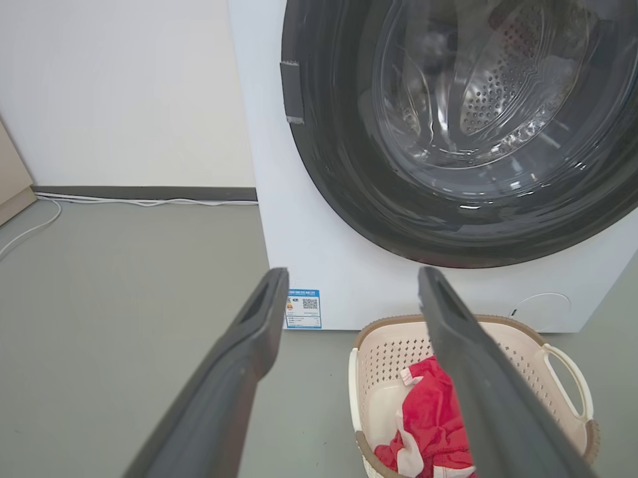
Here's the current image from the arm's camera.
How far is it from pixel (355, 176) over to the basket at pixel (393, 344) (m)?
=> 0.290 metres
Between pixel (57, 203) and the basket at pixel (393, 344), which is nearer the lens?
=> the basket at pixel (393, 344)
Could you work out the distance between pixel (274, 176) and pixel (171, 321) (m)?
=> 0.470 metres
At what distance from the camera does pixel (274, 176) appear (m)?
=> 0.451 metres
How far does pixel (109, 32) sit from pixel (285, 225) (m)?
=> 0.827 metres
hey which is further back, pixel (171, 321) or pixel (393, 226)
=> pixel (171, 321)
Depth of pixel (355, 176) from the viewer (m)?
=> 0.426 metres
Is pixel (285, 225) more distant from the camera than 1.2 metres?
=> nope
